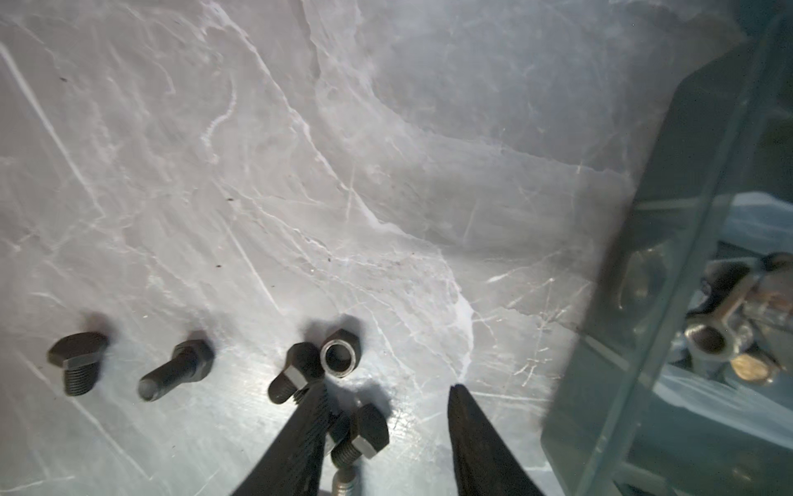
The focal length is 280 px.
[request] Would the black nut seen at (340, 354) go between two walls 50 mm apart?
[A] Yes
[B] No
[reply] [A]
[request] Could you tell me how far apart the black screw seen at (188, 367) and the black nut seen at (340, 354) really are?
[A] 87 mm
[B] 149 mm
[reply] [A]
